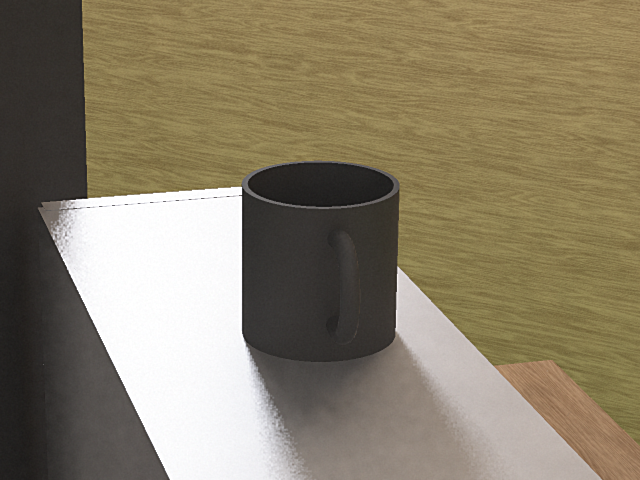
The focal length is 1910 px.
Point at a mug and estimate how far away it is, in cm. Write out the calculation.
Location: (319, 260)
Edge pixels: (242, 261), (397, 261)
Size in the image = 397 − 242 = 155 px
Real size ≈ 7.9 cm
Depth = focal length × real size / size in the image = 1910 × 7.9 / 155 = 97.3 cm
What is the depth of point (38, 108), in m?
1.216
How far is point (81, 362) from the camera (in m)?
1.069
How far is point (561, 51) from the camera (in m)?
3.451
